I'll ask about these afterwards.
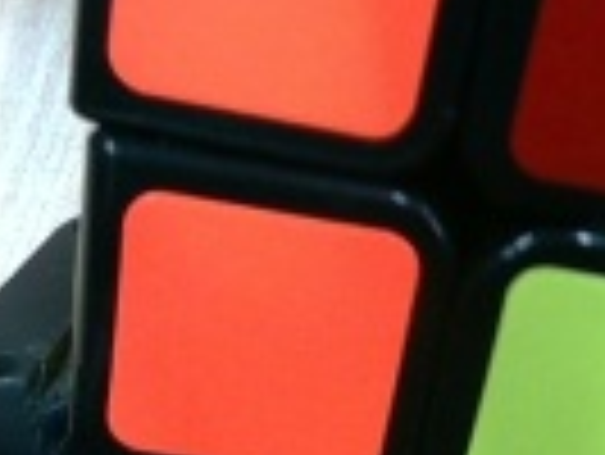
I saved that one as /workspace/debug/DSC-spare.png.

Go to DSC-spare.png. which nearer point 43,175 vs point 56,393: point 56,393
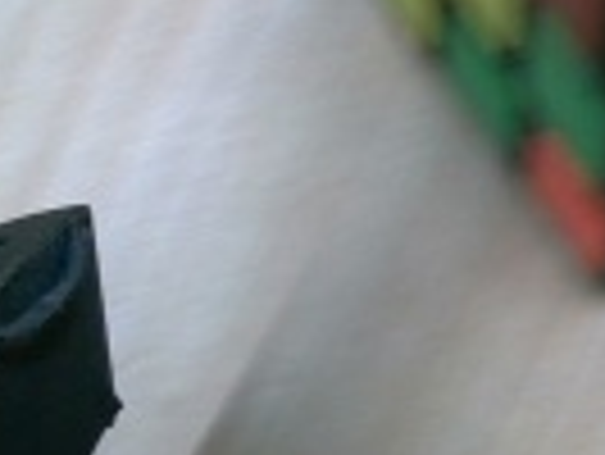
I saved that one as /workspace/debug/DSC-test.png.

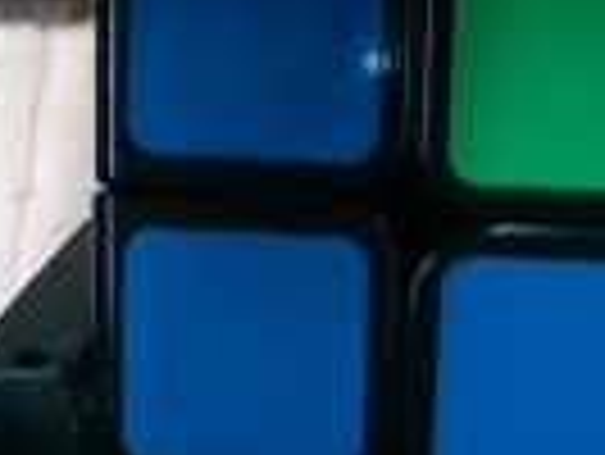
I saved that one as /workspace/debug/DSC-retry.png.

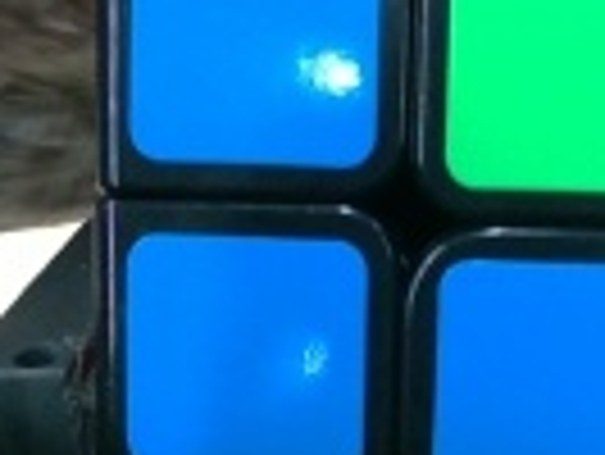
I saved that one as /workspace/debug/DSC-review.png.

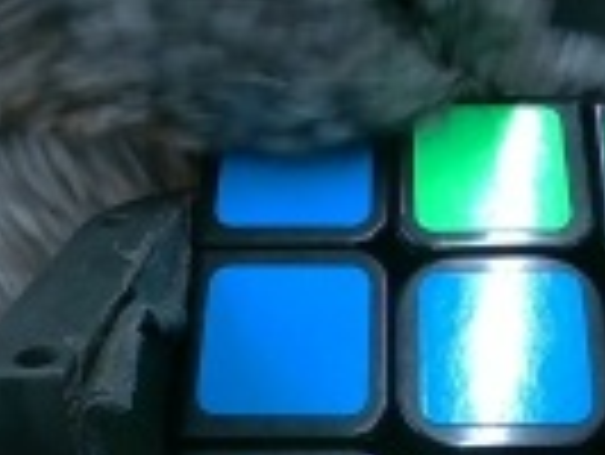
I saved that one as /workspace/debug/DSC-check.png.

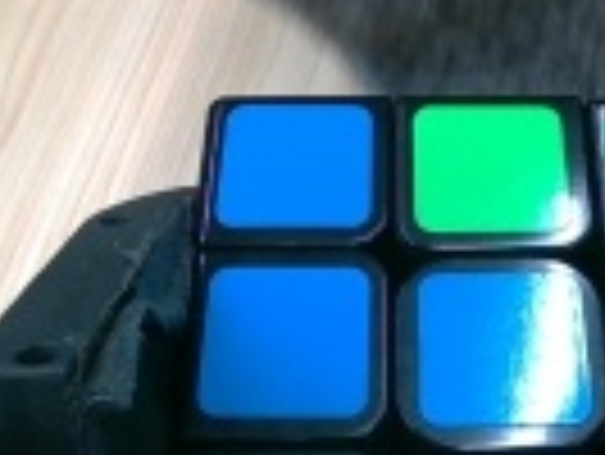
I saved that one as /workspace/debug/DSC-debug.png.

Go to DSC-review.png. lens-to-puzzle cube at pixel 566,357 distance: 6.5 cm
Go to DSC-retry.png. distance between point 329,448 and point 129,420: 1.4 cm
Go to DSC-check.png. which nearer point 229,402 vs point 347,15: point 229,402
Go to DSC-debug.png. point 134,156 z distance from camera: 27.4 cm
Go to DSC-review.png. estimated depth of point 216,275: 6.7 cm
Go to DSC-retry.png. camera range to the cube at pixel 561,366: 6.7 cm
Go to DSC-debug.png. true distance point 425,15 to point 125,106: 9.8 cm
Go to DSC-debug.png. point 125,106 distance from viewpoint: 28.7 cm
